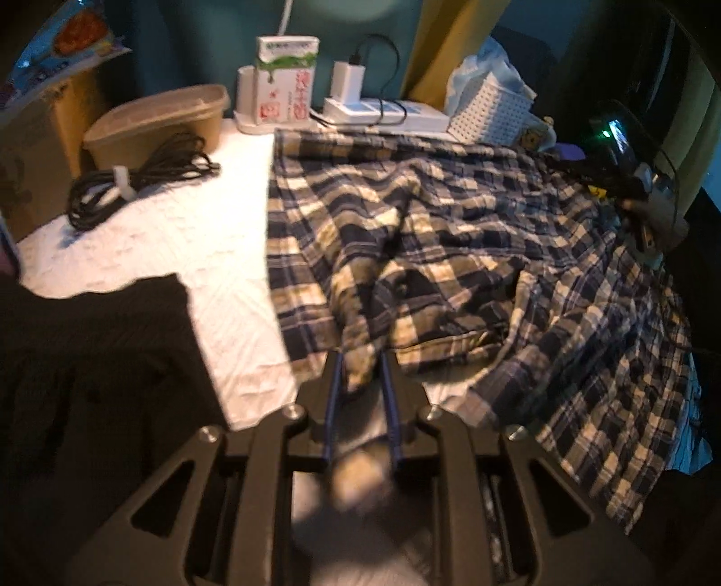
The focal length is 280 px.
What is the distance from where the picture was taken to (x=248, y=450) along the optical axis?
0.064m

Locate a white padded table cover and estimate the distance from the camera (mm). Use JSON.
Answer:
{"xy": [180, 235], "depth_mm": 166}

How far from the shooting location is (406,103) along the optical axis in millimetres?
363

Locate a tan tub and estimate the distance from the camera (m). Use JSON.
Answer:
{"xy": [157, 121], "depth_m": 0.164}

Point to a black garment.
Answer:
[90,360]

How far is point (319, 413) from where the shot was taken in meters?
0.079

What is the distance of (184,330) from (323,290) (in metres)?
0.079

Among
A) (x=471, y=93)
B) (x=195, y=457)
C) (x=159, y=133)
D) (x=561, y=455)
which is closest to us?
(x=195, y=457)

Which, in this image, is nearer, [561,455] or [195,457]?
[195,457]

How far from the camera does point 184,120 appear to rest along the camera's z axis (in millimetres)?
179

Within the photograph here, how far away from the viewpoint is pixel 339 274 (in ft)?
0.498

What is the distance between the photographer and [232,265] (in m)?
0.162

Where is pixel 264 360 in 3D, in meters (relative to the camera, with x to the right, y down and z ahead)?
(-0.049, 0.034, 0.134)

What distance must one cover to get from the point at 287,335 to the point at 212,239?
9.1 cm

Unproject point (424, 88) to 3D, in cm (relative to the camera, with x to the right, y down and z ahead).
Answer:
(10.7, -33.6, 35.3)

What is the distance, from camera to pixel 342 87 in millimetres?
294

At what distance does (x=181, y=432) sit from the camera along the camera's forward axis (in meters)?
0.086

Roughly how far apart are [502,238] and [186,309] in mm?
239

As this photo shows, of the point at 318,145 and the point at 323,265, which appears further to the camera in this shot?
the point at 318,145

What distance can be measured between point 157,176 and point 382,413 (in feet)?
0.841
